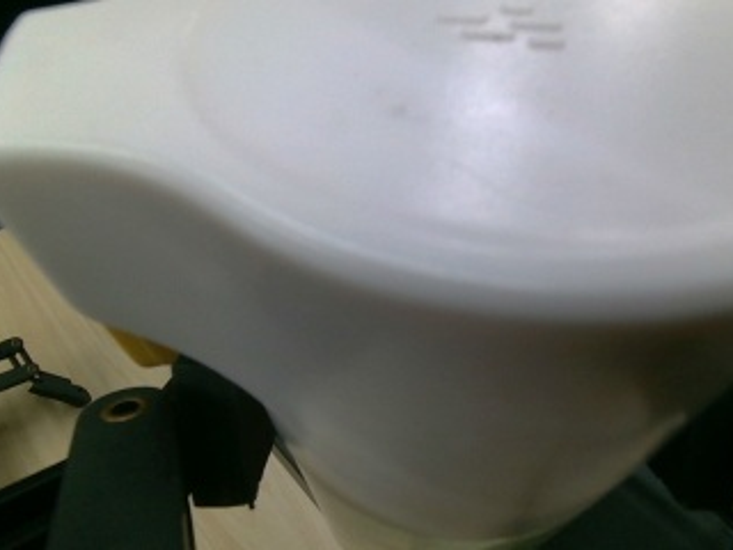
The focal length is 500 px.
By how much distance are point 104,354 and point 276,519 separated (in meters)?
0.219

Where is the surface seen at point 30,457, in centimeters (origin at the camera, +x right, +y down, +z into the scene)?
(-25.3, 13.8, 39.0)

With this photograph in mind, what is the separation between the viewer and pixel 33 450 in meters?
0.394

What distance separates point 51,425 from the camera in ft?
1.328

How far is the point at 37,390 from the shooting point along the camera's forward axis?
15.21 inches

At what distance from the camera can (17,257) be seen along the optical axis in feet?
1.689

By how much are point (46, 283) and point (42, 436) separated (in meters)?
0.164

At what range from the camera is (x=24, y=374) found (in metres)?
0.375

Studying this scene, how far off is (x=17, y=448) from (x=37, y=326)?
0.118m

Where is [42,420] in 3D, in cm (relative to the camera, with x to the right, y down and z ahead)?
(-25.5, 11.5, 40.8)

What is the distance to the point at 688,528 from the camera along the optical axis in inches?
12.75

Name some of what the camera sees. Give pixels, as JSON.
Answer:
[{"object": "white lid", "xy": [509, 195]}]

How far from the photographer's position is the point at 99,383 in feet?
1.415

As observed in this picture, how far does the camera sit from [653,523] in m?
0.325
